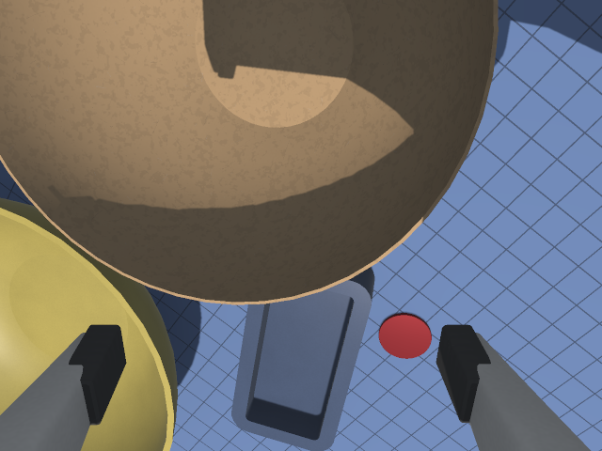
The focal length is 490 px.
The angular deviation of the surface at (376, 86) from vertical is 45 deg.
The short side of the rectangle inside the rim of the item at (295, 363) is 3.9 centimeters.
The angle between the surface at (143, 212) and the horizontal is 74 deg.
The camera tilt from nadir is 25 deg.
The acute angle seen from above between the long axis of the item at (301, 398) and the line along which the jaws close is 81 deg.
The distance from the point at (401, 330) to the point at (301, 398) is 6.7 centimeters.
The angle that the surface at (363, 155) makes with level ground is 53 deg.
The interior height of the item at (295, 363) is 1.5 centimeters.
